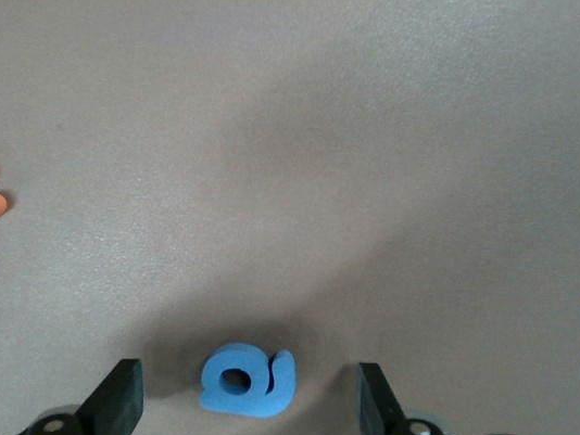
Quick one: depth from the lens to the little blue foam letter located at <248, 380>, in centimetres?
Close to 15.3 centimetres.
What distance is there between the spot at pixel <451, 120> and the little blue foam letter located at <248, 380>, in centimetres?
I'd say 11.7 centimetres.
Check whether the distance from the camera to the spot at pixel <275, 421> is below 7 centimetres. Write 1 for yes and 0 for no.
0
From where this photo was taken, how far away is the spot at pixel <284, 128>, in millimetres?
Estimated at 147 millimetres.
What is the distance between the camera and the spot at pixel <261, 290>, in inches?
About 6.0 inches from the camera.
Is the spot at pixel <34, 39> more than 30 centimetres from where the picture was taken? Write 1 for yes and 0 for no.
0
